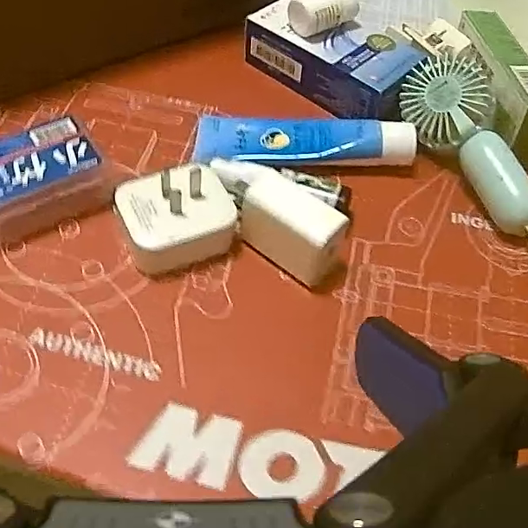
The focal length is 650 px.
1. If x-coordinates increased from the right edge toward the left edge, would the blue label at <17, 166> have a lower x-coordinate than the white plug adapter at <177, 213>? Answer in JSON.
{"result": "no"}
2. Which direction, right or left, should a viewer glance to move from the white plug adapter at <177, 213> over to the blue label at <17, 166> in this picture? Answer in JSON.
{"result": "left"}
